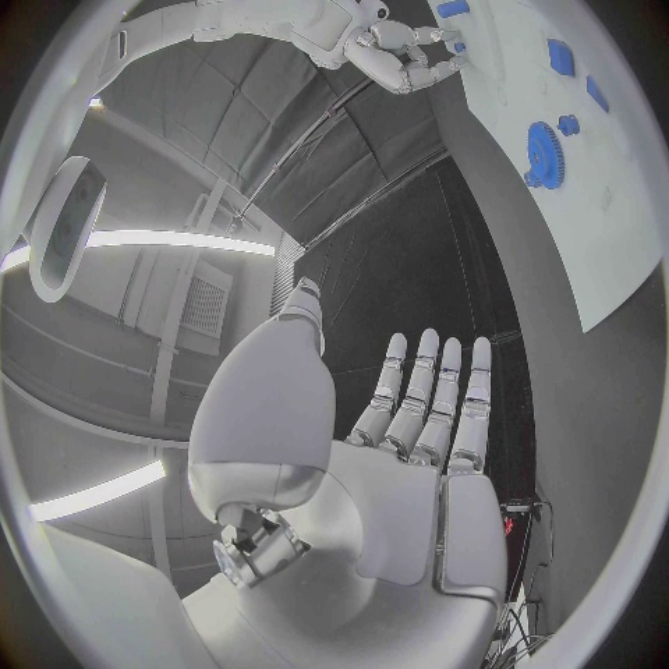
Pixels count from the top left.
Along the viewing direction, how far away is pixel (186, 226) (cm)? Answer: The camera is 180.2 centimeters from pixel (186, 226).
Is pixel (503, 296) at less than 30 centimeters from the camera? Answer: no
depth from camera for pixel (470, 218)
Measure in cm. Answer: Maybe 66.0 centimeters.
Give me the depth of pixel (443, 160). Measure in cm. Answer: Somewhere near 73.9 centimeters.
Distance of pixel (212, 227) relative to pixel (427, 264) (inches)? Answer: The distance is about 105.4 inches.
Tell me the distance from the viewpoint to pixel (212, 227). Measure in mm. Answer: About 2105 millimeters.
